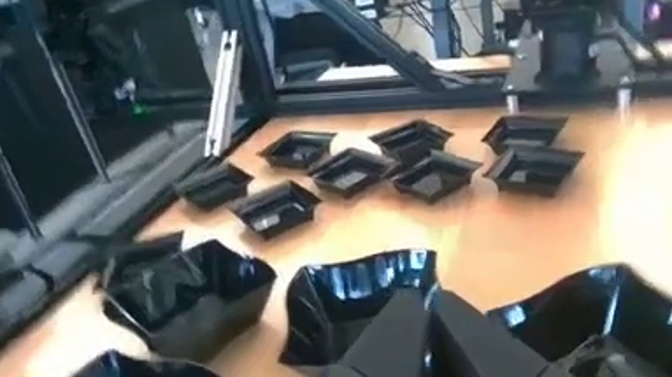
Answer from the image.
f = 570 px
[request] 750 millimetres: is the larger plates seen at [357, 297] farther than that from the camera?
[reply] No.
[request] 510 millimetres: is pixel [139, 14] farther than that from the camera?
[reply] Yes.
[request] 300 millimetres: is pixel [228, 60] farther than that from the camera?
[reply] Yes.
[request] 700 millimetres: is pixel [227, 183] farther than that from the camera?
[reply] No.
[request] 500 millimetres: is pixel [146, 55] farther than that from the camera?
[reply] Yes.
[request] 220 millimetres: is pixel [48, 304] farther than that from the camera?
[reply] Yes.
